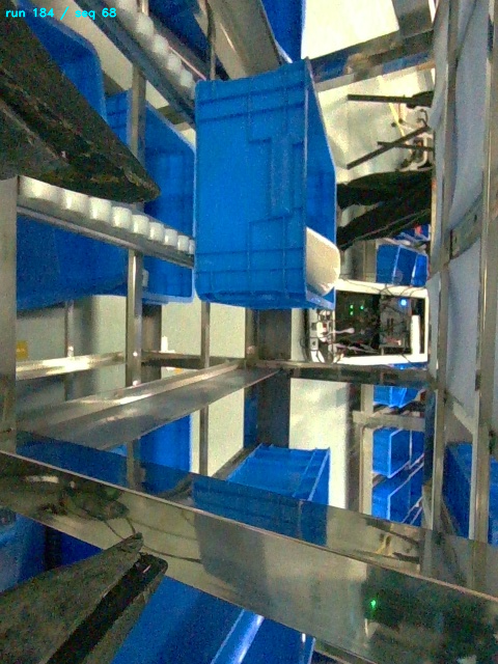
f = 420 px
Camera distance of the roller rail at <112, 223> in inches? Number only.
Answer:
17.7
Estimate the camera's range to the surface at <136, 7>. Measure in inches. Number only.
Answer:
18.1
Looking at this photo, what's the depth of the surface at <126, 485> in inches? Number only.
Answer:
8.5
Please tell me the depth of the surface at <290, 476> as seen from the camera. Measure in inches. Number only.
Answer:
31.6
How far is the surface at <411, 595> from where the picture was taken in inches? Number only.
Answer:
5.8
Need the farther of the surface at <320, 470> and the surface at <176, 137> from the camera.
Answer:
surface at <176, 137>
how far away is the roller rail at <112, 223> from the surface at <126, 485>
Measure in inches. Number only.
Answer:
12.5
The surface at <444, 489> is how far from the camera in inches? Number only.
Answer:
30.6
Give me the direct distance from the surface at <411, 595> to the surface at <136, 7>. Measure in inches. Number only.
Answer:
22.9
